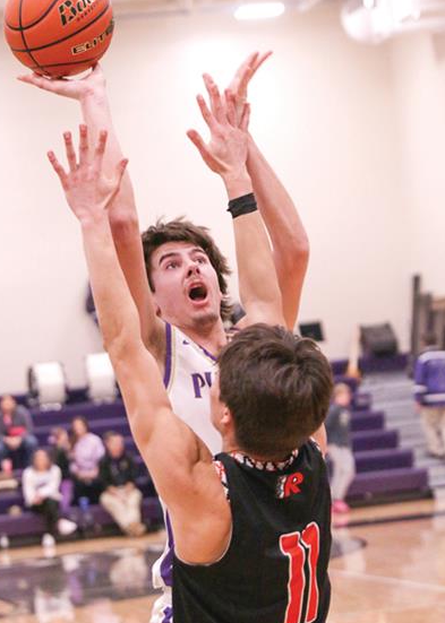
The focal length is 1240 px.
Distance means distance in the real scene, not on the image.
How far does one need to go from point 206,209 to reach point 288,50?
112 inches

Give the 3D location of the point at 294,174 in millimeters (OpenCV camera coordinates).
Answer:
(1100, -2080, 18891)

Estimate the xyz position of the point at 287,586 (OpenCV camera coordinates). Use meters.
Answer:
(0.13, 0.54, 2.43)

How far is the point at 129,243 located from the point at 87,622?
574 centimetres

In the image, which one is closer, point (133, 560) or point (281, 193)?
point (281, 193)

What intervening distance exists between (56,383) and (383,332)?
16.8 feet

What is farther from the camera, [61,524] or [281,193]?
[61,524]

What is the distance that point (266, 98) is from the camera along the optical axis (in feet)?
61.8

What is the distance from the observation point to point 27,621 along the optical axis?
28.0 feet

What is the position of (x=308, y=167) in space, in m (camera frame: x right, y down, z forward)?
(1.31, -2.19, 18.97)

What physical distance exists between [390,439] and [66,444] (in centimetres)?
426

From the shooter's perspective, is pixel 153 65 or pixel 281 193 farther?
pixel 153 65

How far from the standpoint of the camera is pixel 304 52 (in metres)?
19.0

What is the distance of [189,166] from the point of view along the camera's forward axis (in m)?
18.2

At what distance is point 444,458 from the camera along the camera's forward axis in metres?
15.9

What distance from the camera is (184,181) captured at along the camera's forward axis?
18.2 metres

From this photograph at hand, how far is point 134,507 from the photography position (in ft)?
44.7

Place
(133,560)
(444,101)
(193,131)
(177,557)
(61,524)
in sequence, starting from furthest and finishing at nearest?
(444,101) → (61,524) → (133,560) → (193,131) → (177,557)

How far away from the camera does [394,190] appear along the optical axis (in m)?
19.3

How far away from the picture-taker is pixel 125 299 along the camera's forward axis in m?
2.53

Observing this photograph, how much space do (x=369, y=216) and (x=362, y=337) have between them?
1.94 m

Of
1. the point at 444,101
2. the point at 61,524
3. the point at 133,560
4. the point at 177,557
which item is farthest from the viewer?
the point at 444,101

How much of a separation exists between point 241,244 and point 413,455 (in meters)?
13.0
